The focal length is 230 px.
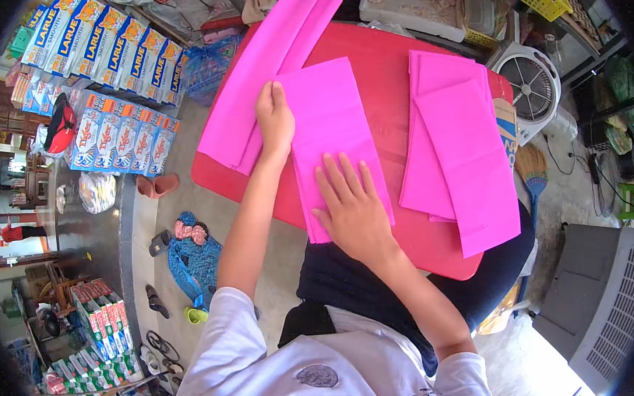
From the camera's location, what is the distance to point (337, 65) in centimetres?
33.4

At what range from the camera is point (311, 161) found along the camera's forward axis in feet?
1.251

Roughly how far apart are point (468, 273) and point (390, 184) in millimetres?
224

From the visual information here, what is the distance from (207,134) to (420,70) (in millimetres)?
432

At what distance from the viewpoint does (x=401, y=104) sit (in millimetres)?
368

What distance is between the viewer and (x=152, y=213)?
1.026 metres

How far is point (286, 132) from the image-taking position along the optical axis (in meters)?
0.345

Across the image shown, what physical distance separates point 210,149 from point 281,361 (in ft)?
1.339

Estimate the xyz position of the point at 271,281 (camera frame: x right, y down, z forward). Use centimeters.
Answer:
(-19.4, 36.1, 91.7)

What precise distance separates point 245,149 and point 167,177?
2.864 ft

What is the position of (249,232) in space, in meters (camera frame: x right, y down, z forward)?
(-0.110, 0.056, 0.358)

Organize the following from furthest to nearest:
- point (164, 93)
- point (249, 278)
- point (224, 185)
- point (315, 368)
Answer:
point (164, 93) → point (224, 185) → point (249, 278) → point (315, 368)

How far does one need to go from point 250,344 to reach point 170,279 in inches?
41.74

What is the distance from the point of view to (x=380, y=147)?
1.207 feet

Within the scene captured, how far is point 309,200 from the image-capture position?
0.387 metres

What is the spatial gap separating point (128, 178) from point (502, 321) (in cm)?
207.0

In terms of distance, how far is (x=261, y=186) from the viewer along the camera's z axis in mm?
350

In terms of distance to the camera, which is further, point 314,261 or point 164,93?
point 164,93

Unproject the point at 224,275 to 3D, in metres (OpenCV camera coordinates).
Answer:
(-0.161, 0.136, 0.358)

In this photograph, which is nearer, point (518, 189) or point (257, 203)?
point (257, 203)

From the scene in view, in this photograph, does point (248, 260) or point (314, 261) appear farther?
point (314, 261)

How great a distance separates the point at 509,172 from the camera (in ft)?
0.912

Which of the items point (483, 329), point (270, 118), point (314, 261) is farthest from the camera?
point (483, 329)
